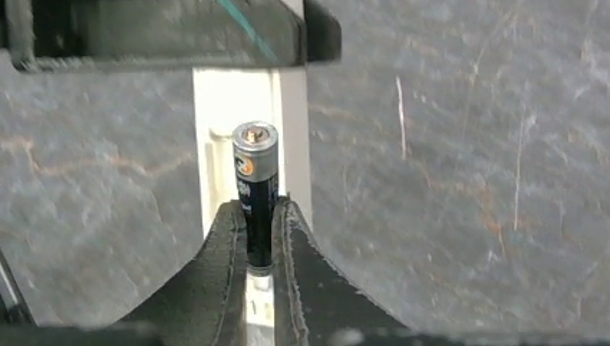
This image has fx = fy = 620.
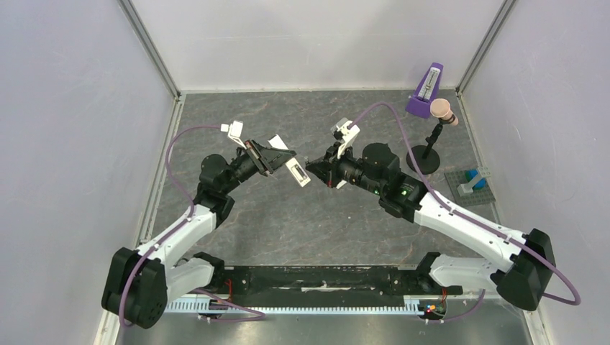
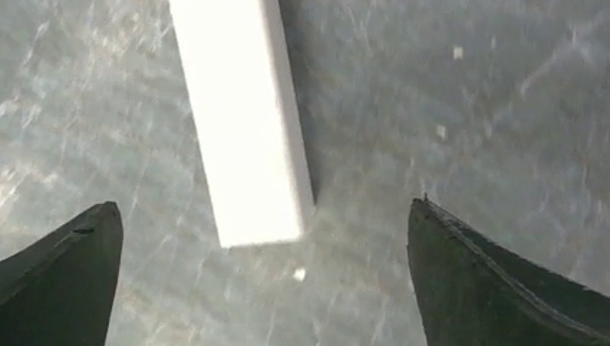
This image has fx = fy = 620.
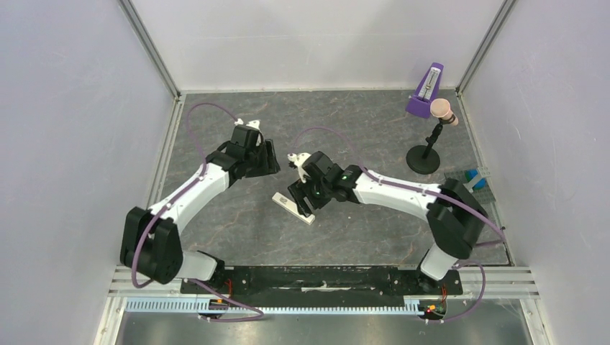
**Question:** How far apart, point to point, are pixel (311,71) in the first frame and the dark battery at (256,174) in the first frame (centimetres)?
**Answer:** approximately 38.0 cm

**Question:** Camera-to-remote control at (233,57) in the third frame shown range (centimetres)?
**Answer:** approximately 18.5 cm

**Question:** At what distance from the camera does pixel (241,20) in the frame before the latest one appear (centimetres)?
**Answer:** approximately 18.1 cm

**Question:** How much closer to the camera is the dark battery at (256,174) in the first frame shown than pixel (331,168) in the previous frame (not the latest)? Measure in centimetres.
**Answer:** 8.4 cm

